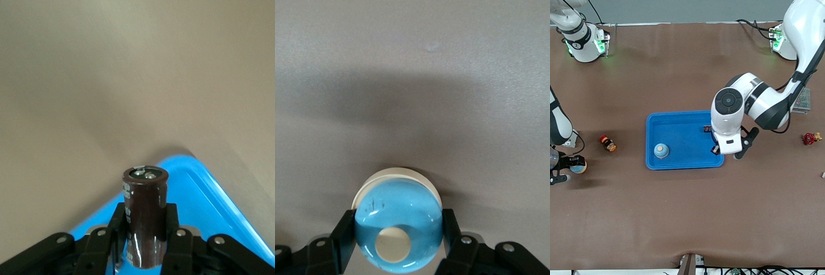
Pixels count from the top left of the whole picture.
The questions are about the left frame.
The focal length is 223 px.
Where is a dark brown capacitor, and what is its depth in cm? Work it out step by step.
Pixel: (146, 195)
Edge pixels: (125, 217), (166, 217)
Apparent size = 166 - 125 = 41 px
True size ≈ 2.6 cm
Distance from the camera = focal length · true size / apparent size = 223 · 2.6 / 41 = 14.1 cm
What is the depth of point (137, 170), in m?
0.151
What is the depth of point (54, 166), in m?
0.311
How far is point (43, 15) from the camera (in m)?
0.294
